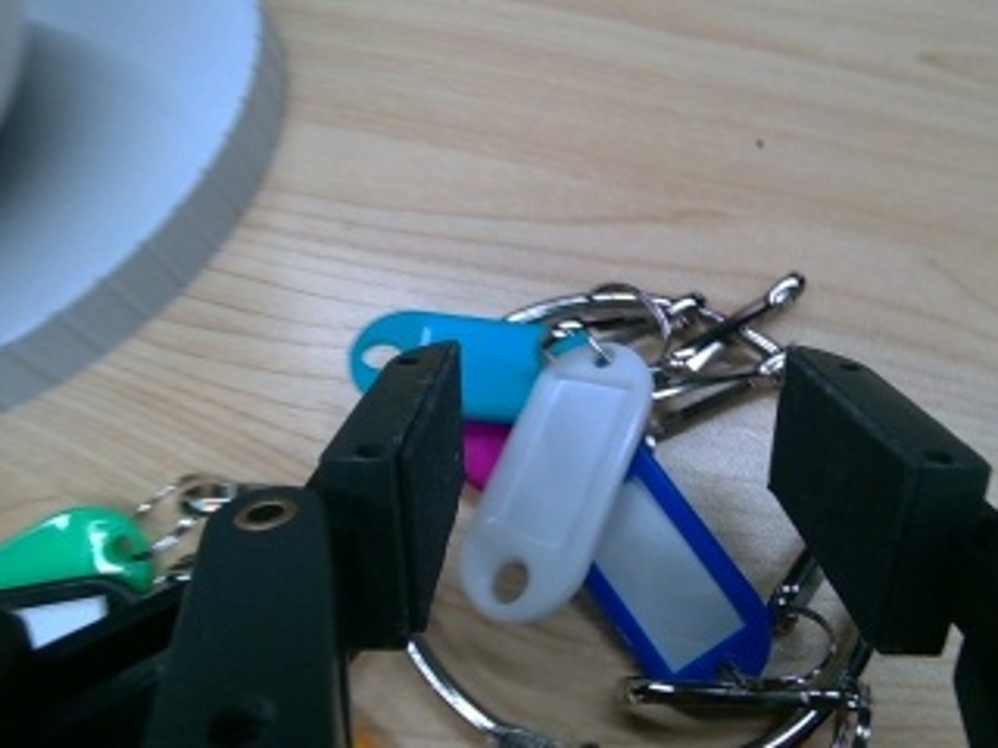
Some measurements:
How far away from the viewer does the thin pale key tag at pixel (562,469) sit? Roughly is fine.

Approximately 11cm.

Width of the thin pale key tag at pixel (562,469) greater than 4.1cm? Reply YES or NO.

NO.

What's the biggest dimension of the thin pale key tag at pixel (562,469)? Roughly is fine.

Approximately 5cm.

